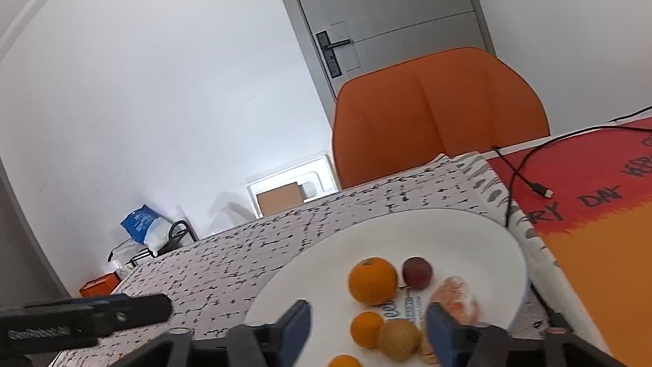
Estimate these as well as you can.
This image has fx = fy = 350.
Going straight from the white plate located at x=281, y=290 to the dark plum located at x=417, y=272 covers 113 millimetres.
Of the brownish kiwi and the white plate, the one sitting further away is the white plate.
The dark plum is at a depth of 261 millimetres.
The span of the brownish kiwi from edge to edge is 27 millimetres.
The dark plum measures 24 millimetres across.
